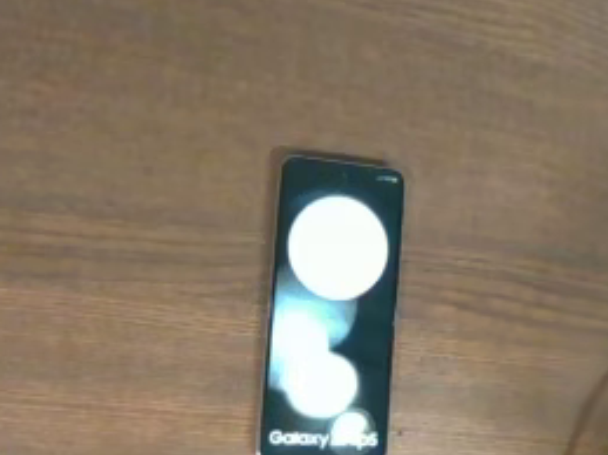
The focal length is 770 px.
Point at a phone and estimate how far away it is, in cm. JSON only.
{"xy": [339, 226], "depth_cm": 41.9}
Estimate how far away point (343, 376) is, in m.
0.41
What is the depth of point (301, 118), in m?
0.42
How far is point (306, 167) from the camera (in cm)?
41.8
